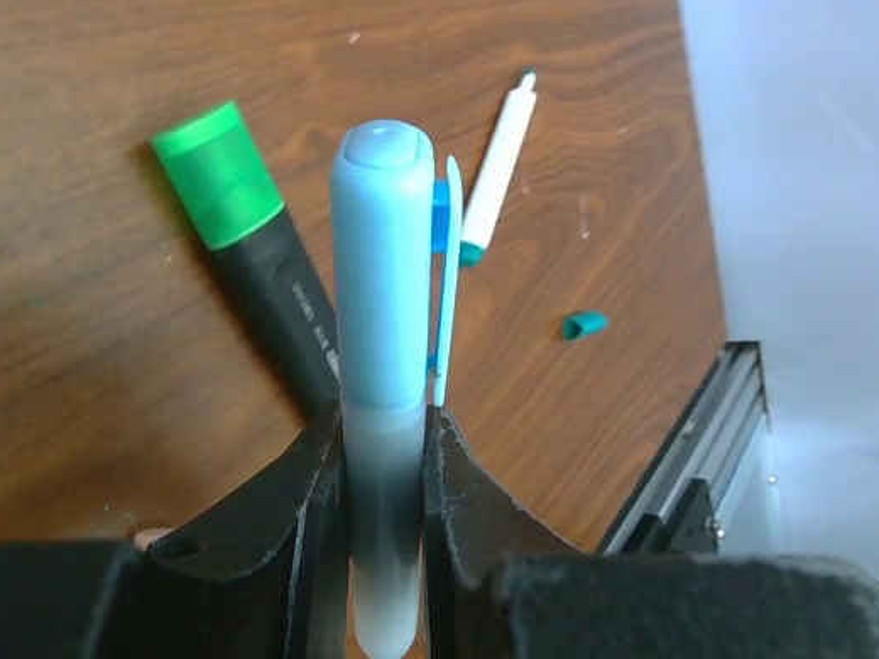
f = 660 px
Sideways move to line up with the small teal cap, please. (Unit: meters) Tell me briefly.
Something like 0.092 meters right.
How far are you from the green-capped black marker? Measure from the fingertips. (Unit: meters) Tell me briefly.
Around 0.065 meters, I'd say.
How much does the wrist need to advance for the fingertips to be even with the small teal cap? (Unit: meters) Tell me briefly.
0.145 meters ahead.
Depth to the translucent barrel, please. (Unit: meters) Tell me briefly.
0.100 meters or so.
